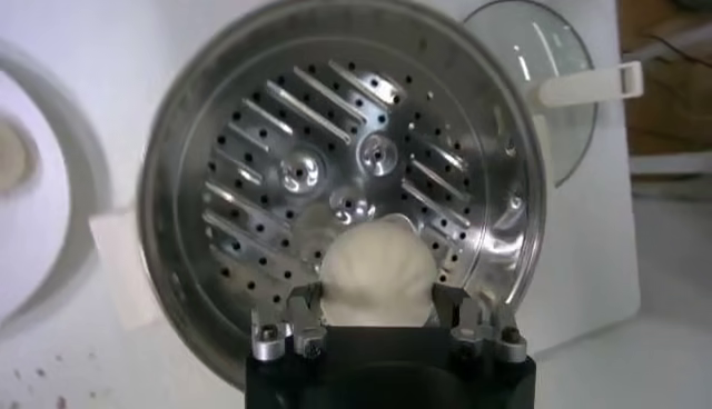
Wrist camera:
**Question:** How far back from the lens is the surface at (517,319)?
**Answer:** 562 mm

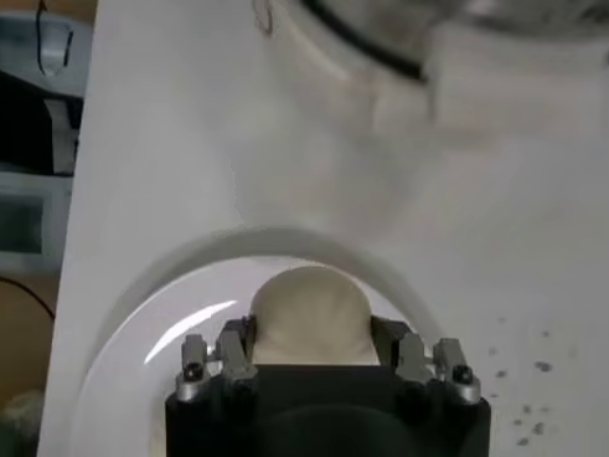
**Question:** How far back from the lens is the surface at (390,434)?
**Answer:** 132 mm

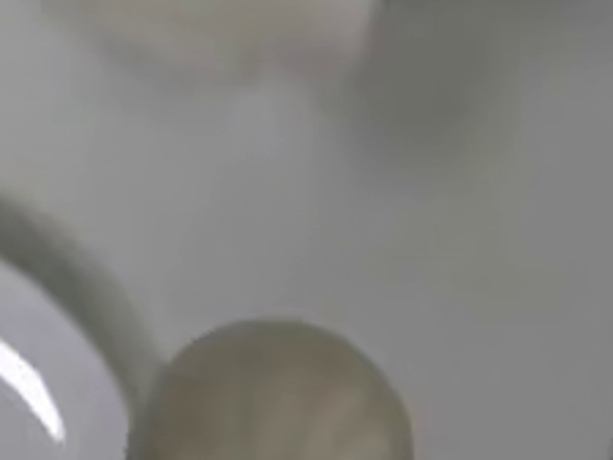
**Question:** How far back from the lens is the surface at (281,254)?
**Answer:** 488 mm

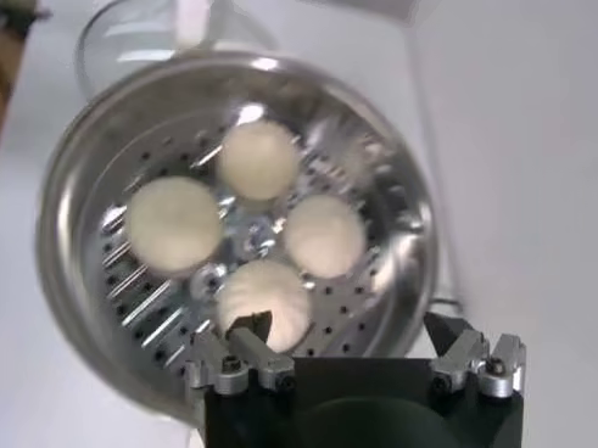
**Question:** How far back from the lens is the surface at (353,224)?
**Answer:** 358 mm

